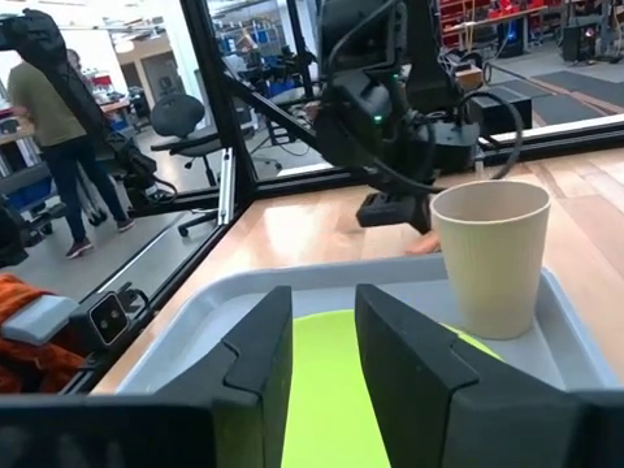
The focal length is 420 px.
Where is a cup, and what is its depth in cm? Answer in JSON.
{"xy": [506, 242], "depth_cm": 27.3}
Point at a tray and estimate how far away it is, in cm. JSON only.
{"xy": [555, 352], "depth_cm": 29.6}
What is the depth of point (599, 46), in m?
4.62
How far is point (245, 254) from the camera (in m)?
0.61
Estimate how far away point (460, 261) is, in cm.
29.8
